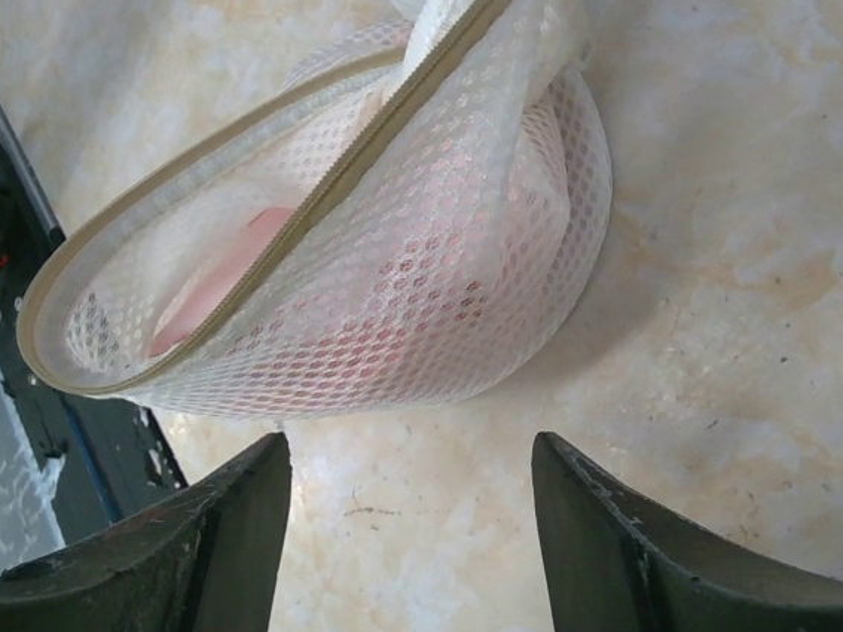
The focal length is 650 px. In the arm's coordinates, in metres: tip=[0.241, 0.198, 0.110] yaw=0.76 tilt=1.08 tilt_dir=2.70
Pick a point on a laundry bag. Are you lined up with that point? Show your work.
Laundry bag: pixel (338, 266)
Spot straight below the gripper: (570, 437)
Offset right in the image: about -0.009 m
Offset up in the image: about 0.039 m
Image right, in the arm's axes = (cos(yaw), sin(yaw)) = (cos(0.76), sin(0.76)) = (0.725, 0.689)
Image up, in the arm's axes = (-sin(yaw), cos(yaw)) = (-0.689, 0.725)
Move = offset right * image right + offset up * image up = -0.009 * (0.725, 0.689) + 0.039 * (-0.689, 0.725) = (-0.033, 0.022) m
Target = tip + move = (0.241, 0.198) + (-0.033, 0.022) = (0.208, 0.220) m
Distance to move = sqrt((-0.033)^2 + 0.022^2) = 0.040 m
Lined up (within 0.02 m)? 0.040 >= 0.02, so no
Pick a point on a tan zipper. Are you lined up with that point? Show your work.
Tan zipper: pixel (360, 155)
Spot straight below the gripper: (570, 437)
Offset right in the image: about 0.005 m (measured parallel to the ground, though from here the point appears left of the landing spot)
Offset up in the image: about 0.059 m
Image right, in the arm's axes = (cos(yaw), sin(yaw)) = (cos(0.76), sin(0.76)) = (0.725, 0.689)
Image up, in the arm's axes = (-sin(yaw), cos(yaw)) = (-0.689, 0.725)
Move = offset right * image right + offset up * image up = 0.005 * (0.725, 0.689) + 0.059 * (-0.689, 0.725) = (-0.037, 0.046) m
Target = tip + move = (0.241, 0.198) + (-0.037, 0.046) = (0.204, 0.244) m
Distance to move = sqrt((-0.037)^2 + 0.046^2) = 0.059 m
Lined up (within 0.02 m)? 0.059 >= 0.02, so no
